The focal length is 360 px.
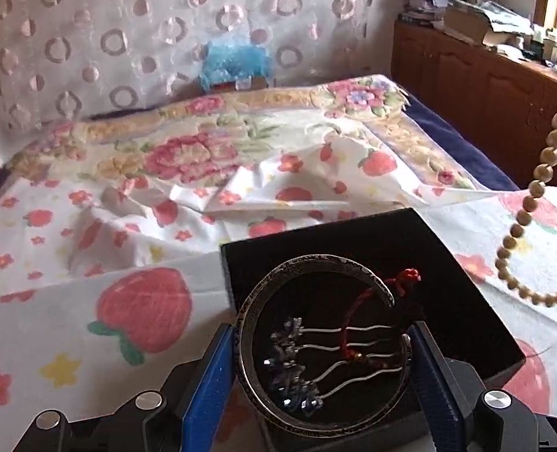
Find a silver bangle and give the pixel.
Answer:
(325,345)

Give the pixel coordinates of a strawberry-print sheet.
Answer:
(89,356)

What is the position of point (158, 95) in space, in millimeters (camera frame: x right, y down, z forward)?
(-679, -717, 1843)

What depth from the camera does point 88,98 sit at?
171.7cm

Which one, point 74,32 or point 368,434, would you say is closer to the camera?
point 368,434

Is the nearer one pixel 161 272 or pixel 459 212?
pixel 161 272

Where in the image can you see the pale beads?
(530,203)

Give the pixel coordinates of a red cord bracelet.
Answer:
[372,309]

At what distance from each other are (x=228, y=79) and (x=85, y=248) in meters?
1.428

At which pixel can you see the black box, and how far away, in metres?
(466, 303), 0.181 metres

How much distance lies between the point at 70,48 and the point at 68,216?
52.31 inches

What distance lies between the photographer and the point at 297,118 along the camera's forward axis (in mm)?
1156

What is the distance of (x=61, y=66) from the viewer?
1.555 m

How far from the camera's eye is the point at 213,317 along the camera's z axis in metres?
0.239

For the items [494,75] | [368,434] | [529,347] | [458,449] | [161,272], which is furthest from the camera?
[494,75]

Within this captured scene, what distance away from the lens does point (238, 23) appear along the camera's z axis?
1.743 metres

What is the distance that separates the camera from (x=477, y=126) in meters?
1.489

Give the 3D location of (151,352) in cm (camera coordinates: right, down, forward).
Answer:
(-8.5, 8.1, 21.8)

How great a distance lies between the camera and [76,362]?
0.210m

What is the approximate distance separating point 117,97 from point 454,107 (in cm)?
178.7

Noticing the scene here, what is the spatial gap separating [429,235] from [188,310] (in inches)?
6.63

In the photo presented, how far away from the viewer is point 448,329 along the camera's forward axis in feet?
0.645
